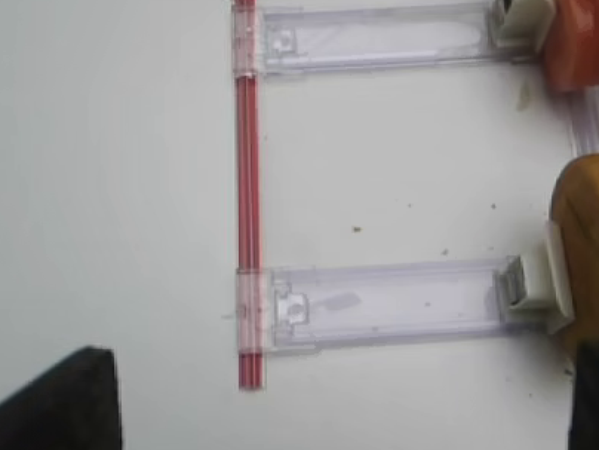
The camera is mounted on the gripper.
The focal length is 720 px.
**which is nearer, the spot at (307, 422) or the spot at (82, 33)
Answer in a sentence.**
Comparing the spot at (307, 422) with the spot at (82, 33), the nearer to the camera is the spot at (307, 422).

**Let me know the depth of the spot at (168, 446). Answer in a sentence.**
The depth at the spot at (168, 446) is 0.323 m.

**How far apart are the spot at (365, 370) and the spot at (261, 171) in real space, point to point? Answer in a sentence.**
The distance separating the spot at (365, 370) and the spot at (261, 171) is roughly 0.109 m.

**Quick one: depth of the spot at (261, 171)? Answer in a sentence.**
Measured from the camera, the spot at (261, 171) is 0.358 m away.

